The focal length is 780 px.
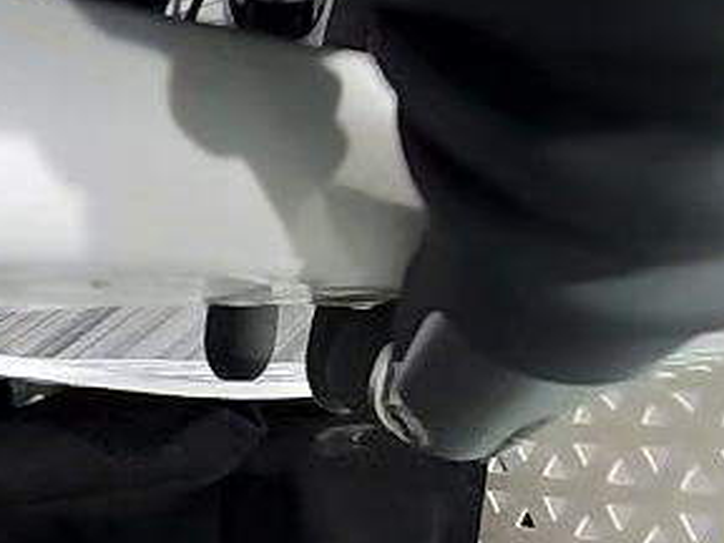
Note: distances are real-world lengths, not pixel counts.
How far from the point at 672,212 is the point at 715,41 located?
0.015 m

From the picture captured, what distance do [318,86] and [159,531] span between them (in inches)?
5.63

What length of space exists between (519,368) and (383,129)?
3.2cm

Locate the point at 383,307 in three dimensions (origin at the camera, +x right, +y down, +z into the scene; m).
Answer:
(0.003, 0.006, 0.124)

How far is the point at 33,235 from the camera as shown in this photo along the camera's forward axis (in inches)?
2.91

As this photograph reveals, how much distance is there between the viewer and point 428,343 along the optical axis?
9.9 cm

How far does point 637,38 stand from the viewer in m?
0.053

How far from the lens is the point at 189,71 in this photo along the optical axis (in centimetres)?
8.1

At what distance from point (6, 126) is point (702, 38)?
55 mm

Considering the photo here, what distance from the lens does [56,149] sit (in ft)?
0.238

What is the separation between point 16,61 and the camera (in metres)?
0.070

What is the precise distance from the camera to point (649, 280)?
0.072 metres

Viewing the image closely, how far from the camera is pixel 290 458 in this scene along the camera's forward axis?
22.6cm

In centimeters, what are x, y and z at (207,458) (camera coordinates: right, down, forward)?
(-4.3, 5.1, 20.5)

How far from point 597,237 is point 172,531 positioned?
0.160 meters

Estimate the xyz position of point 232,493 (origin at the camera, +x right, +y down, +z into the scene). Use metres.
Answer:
(-0.038, 0.065, 0.217)

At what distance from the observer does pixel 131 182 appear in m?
0.078
